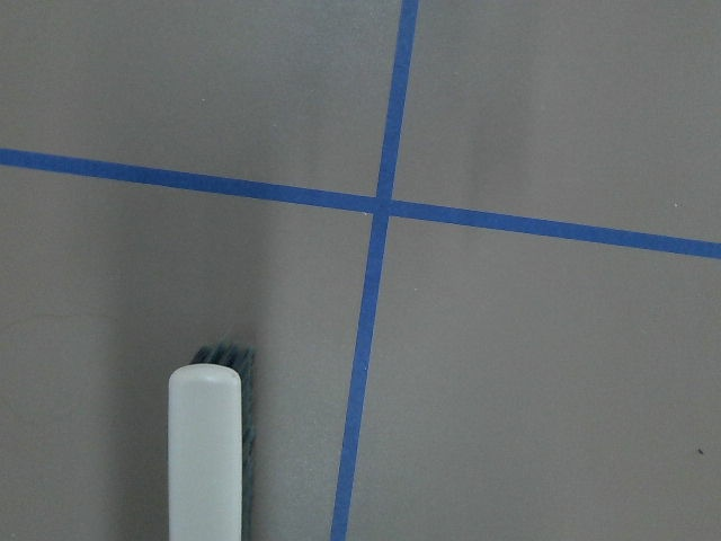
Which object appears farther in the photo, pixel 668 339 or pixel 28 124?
pixel 668 339

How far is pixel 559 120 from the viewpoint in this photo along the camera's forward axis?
1.076 ft

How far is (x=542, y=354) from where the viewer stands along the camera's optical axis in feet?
1.107

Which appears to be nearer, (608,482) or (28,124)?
(28,124)

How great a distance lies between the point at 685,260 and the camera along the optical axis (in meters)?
0.338

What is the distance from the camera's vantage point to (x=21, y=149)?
1.026 feet

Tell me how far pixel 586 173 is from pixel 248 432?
0.879ft

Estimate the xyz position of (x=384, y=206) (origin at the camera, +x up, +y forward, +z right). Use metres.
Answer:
(0.039, 0.326, 0.014)

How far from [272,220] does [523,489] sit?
239 mm

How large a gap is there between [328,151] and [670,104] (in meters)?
0.220

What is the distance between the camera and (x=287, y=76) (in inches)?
12.52

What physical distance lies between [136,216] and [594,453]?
330 mm

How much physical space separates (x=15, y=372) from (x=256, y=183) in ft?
0.622

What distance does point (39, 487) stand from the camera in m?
0.326

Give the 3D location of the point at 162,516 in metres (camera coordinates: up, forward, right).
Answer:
(-0.158, 0.331, -0.127)

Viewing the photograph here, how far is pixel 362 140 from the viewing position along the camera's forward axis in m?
0.323

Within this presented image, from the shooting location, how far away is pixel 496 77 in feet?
1.064

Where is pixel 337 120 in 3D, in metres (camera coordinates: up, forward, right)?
(0.092, 0.321, -0.015)

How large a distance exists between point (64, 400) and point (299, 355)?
14.8 centimetres

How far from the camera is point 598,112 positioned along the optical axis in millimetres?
329
